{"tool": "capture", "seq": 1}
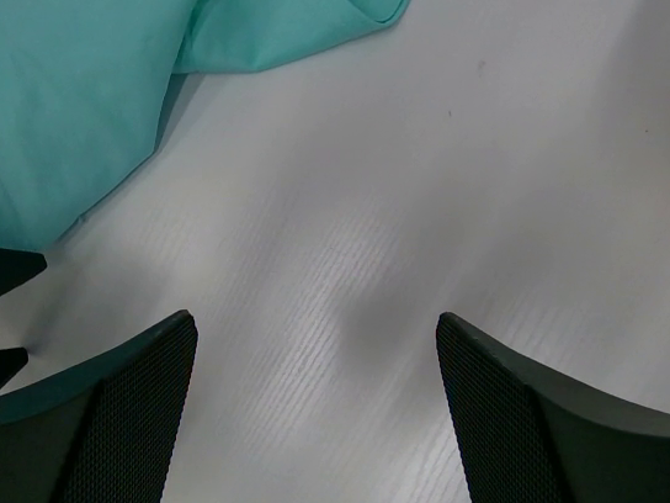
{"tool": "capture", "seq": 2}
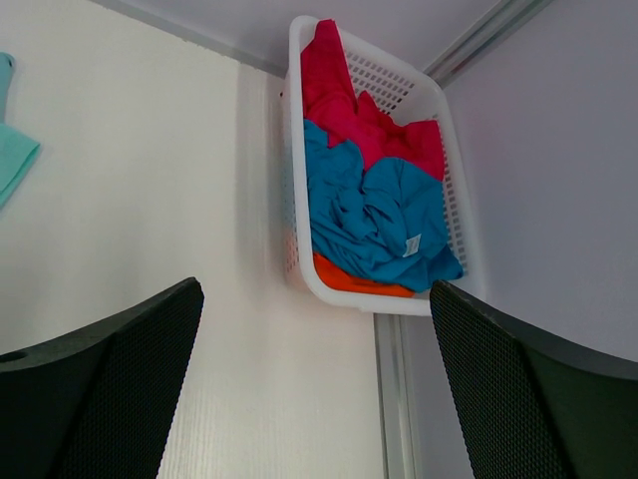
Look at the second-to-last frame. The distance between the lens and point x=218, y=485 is 268 millimetres.
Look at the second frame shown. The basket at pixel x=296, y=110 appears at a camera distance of 399 millimetres.
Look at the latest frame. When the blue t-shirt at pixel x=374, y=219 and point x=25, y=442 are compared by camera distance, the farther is the blue t-shirt at pixel x=374, y=219.
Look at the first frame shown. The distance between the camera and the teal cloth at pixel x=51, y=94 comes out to 248 millimetres.
